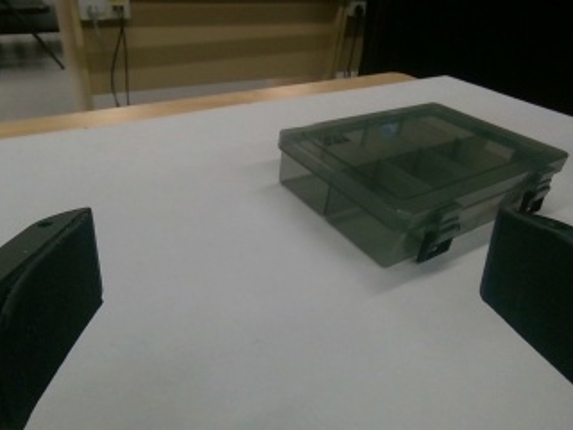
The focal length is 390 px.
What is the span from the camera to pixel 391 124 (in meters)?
0.38

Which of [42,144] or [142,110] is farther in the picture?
[142,110]

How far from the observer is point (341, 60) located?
1.95 metres

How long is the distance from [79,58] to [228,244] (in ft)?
4.75

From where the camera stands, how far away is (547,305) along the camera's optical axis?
0.278 feet

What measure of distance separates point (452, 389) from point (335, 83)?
1.879 feet

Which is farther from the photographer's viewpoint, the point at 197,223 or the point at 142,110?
the point at 142,110

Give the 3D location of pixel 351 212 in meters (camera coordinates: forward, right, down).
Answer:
(0.273, 0.044, -0.002)

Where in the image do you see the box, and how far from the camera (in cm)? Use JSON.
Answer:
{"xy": [419, 176], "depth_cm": 29.6}

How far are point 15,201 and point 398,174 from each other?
0.28 m

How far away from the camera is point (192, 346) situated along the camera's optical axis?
0.637 feet

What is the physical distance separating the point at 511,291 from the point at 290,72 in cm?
190.4

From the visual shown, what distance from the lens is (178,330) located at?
0.659 ft

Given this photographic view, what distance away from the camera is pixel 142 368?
180mm

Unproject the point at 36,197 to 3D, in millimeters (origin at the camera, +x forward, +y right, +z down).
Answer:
(279, -191, -13)

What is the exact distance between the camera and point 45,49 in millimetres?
2893

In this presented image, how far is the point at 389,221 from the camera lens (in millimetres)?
244

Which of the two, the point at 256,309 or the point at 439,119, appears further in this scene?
the point at 439,119
